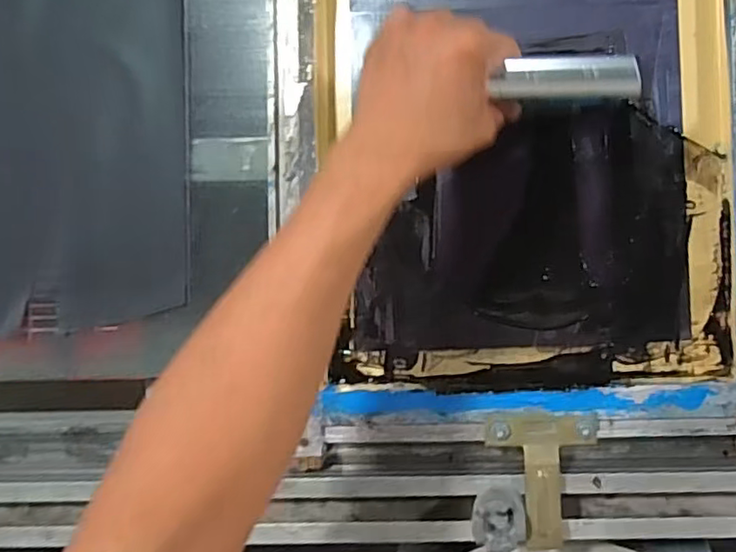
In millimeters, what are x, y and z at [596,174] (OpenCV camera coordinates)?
(182, -81, 452)

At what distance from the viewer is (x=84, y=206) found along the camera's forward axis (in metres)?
0.560

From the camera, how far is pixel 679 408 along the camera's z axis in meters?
0.440

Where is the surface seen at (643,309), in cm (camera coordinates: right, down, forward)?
(22.2, 2.8, 46.1)

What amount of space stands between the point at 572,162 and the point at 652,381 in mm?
180

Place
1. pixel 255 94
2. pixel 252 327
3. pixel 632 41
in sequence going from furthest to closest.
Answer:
pixel 255 94, pixel 632 41, pixel 252 327

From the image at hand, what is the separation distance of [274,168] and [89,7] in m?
0.217

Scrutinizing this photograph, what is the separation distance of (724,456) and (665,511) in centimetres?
6.4

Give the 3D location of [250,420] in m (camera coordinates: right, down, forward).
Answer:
(-0.050, 0.064, 0.312)

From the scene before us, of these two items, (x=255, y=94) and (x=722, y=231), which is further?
(x=255, y=94)

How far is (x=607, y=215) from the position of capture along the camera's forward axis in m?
0.456

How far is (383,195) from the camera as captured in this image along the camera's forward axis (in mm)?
328

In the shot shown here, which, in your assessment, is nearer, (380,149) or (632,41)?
(380,149)

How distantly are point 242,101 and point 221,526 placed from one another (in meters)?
0.330

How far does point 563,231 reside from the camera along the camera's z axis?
46.6 cm

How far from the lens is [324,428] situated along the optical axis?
1.657 ft

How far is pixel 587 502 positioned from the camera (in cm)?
49.4

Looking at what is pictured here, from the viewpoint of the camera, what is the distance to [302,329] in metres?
0.321

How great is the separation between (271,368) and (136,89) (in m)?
0.335

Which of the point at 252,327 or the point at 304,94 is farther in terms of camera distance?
the point at 304,94

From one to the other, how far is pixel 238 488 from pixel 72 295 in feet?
1.042

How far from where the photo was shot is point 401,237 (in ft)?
1.631

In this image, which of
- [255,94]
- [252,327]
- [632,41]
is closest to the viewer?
[252,327]
